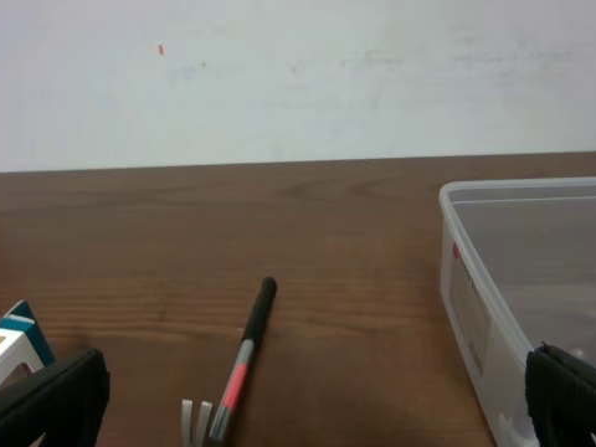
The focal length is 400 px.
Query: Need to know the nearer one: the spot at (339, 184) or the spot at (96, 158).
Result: It looks like the spot at (339, 184) is nearer.
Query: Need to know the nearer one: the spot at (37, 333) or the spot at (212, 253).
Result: It looks like the spot at (37, 333) is nearer.
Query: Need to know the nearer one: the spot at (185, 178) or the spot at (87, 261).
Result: It looks like the spot at (87, 261) is nearer.
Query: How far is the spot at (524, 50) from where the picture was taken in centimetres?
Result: 49.9 centimetres or so.
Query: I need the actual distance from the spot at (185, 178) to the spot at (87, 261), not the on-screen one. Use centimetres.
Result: About 19.7 centimetres apart.
